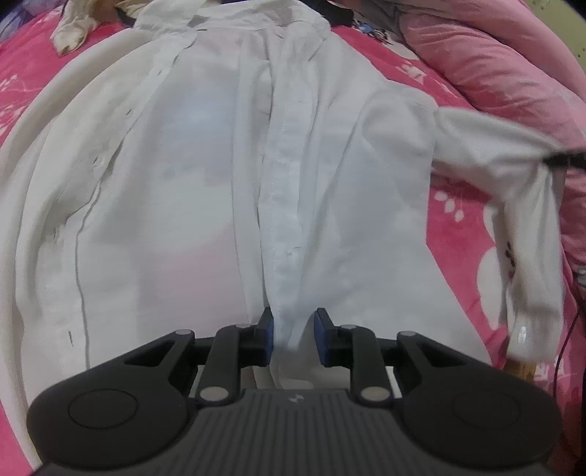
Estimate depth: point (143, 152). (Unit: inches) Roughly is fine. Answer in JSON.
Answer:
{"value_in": 7}
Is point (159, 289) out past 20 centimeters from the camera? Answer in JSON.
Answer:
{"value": false}
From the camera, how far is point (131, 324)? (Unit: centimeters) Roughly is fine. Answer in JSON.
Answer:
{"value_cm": 13}
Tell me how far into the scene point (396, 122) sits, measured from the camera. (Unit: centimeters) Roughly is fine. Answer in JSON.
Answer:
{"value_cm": 21}
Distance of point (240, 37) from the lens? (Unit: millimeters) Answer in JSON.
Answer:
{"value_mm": 241}
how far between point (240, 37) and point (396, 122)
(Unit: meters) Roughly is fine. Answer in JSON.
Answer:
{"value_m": 0.20}
